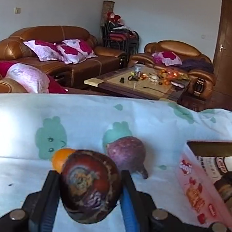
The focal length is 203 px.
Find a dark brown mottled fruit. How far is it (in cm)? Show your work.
Pixel: (90, 187)
Edge pixels: (60, 187), (122, 185)
Apparent size = sqrt((122 - 60)**2 + (187 - 185)**2) = 62 px
Real size ~ 3.2 cm
Depth = focal length * real size / apparent size = 203 * 3.2 / 62 = 10.5 cm
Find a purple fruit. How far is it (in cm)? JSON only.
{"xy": [126, 155], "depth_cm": 23.2}
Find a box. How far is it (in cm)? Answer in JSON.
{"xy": [199, 190], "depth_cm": 19.5}
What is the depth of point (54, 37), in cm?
275.6
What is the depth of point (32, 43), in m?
2.258
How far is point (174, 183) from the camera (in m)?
0.246
